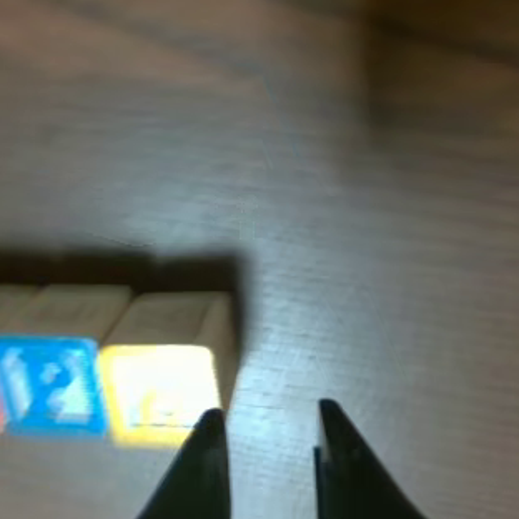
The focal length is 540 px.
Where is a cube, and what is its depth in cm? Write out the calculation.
Position in the image: (168, 358)
Opposite edges: (163, 295), (173, 446)
Apparent span = sqrt((173 - 163)**2 + (446 - 295)**2) = 151 px
Real span ~ 4.2 cm
Depth = focal length * real span / apparent span = 540 * 4.2 / 151 = 15.0 cm
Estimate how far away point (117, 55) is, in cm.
13.8
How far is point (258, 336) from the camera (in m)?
0.164
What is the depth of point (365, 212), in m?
0.145
